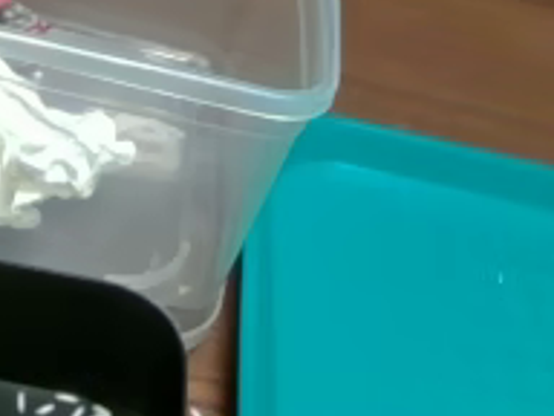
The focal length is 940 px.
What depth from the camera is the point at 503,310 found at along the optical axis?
1.239ft

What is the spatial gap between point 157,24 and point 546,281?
20.2 centimetres

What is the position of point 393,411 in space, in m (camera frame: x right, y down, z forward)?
(0.038, 0.067, 0.322)

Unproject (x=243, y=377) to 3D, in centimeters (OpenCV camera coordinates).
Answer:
(-1.1, 5.2, 29.7)

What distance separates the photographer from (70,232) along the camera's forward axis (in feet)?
0.937

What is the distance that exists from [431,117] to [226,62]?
120 millimetres

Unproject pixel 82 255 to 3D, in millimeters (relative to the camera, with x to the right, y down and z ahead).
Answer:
(-62, 15, 292)

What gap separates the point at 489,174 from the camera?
43.0 centimetres

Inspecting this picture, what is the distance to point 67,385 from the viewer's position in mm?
281

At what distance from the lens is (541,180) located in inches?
17.16

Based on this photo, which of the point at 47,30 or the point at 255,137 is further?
the point at 47,30

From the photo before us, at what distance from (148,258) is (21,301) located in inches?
1.86

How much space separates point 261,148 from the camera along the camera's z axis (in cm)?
26.0

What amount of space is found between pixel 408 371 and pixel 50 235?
5.32 inches

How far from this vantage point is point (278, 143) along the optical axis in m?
0.258

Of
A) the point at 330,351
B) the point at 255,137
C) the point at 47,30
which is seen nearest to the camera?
the point at 255,137

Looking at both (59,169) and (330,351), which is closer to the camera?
(59,169)

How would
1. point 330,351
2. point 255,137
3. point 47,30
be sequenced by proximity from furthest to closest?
point 47,30 → point 330,351 → point 255,137

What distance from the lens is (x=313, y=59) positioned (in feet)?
0.899

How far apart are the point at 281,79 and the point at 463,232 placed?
143 millimetres

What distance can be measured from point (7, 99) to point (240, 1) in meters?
0.178

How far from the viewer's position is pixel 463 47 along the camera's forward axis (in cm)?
54.8
